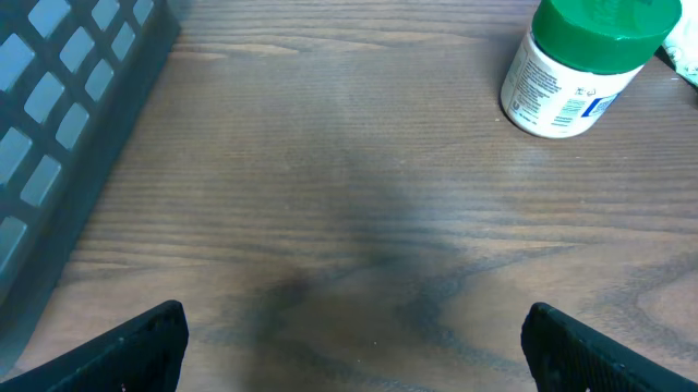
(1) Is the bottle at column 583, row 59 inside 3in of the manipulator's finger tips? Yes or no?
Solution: no
